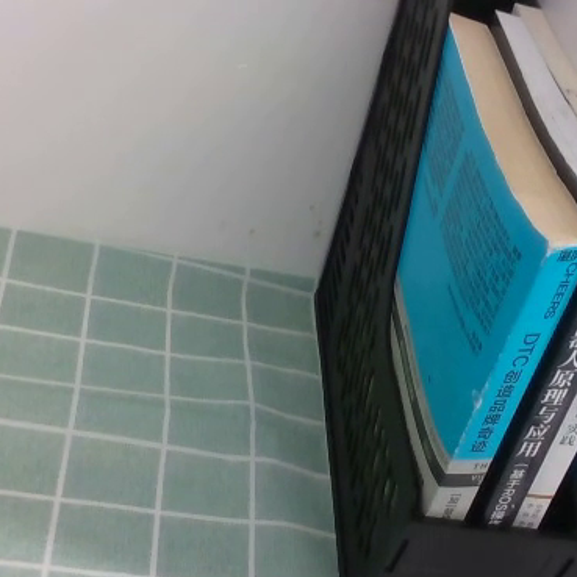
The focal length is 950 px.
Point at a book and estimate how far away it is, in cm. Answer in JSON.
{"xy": [496, 249], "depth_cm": 35.4}
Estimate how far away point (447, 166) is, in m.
0.42
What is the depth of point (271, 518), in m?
0.54
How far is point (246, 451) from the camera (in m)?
0.57
